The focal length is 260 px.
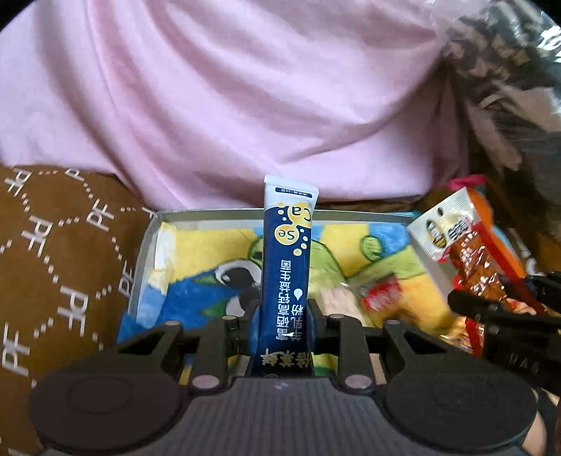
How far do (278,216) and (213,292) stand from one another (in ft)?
0.390

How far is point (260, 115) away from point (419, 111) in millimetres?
301

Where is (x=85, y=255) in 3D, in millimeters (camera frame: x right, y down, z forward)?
(-169, 10, 176)

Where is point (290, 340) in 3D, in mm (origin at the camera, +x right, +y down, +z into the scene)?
(5, 55, 140)

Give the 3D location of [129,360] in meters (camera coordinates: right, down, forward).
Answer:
(-0.045, 0.034, 0.061)

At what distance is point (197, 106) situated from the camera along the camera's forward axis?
0.837ft

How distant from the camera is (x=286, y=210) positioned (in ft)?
0.585

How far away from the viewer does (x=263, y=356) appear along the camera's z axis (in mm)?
129

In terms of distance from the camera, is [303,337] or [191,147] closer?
[303,337]

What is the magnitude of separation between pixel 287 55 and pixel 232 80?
3.25 inches

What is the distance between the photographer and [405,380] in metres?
0.053

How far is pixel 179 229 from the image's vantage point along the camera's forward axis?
0.939 ft

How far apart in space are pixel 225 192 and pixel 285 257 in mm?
179

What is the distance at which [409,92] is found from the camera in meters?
0.336

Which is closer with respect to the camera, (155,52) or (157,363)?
(157,363)

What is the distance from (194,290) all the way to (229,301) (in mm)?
37

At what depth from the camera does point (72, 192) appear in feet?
0.619

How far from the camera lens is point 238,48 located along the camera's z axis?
248 millimetres

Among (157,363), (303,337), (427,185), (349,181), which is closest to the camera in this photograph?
(157,363)

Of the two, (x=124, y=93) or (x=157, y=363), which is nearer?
(x=157, y=363)

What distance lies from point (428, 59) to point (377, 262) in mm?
374

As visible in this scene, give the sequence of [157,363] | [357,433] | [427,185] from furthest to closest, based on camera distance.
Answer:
[427,185]
[157,363]
[357,433]

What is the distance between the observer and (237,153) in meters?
0.285
